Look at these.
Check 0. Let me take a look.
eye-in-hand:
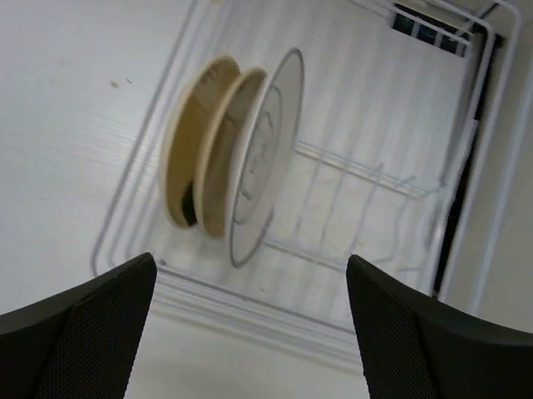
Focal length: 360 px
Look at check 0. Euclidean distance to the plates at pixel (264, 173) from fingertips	18.8 cm
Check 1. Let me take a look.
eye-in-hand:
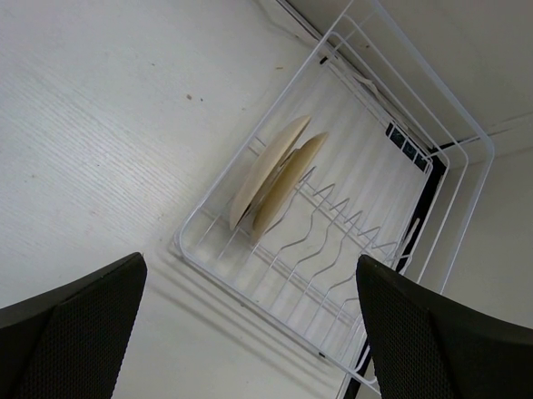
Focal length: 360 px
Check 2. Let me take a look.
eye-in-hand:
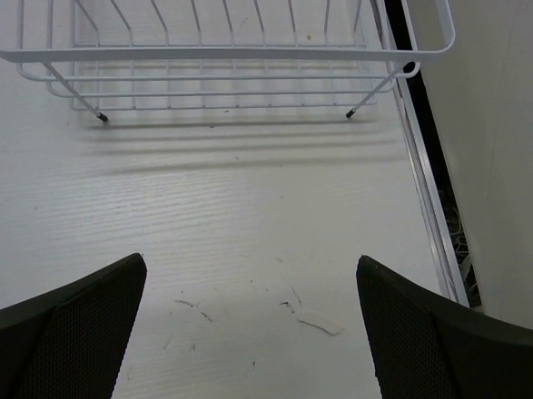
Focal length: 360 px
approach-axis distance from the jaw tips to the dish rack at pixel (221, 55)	14.1 cm
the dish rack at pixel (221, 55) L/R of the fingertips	left
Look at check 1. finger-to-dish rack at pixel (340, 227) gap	39.4 cm
